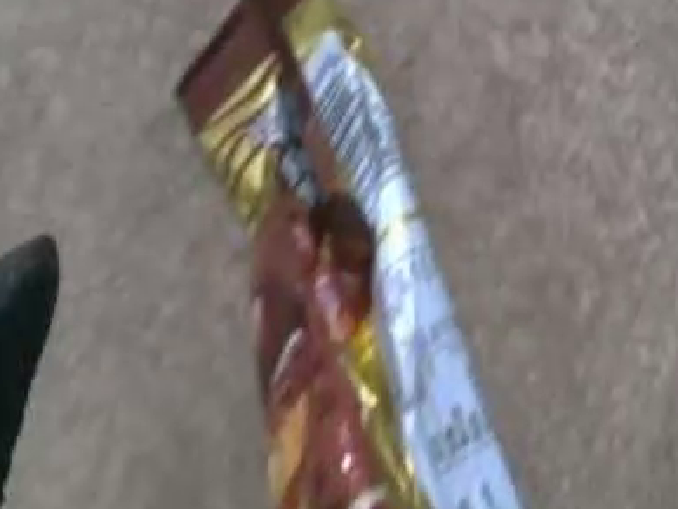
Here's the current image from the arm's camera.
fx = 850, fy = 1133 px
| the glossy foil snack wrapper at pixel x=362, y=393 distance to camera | 17.1 cm |
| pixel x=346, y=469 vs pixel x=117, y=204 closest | pixel x=346, y=469 |
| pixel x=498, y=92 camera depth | 21.0 cm |
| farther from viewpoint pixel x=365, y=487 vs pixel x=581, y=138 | pixel x=581, y=138 |
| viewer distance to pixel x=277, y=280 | 18.7 cm |
